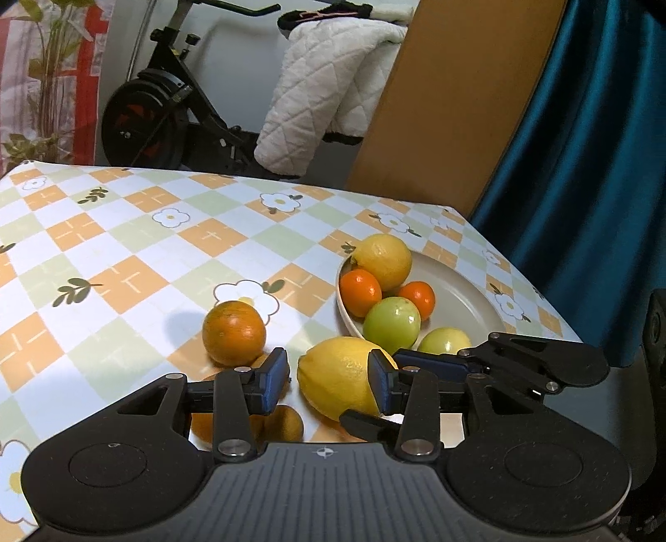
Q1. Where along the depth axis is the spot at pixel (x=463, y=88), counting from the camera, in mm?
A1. 521mm.

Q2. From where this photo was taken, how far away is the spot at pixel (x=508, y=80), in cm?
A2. 48.4cm.

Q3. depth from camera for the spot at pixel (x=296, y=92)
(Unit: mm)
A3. 687mm.

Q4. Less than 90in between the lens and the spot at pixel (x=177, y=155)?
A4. Yes.

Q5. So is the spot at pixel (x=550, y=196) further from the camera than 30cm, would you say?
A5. Yes.

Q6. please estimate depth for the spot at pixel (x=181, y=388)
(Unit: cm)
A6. 8.6cm.

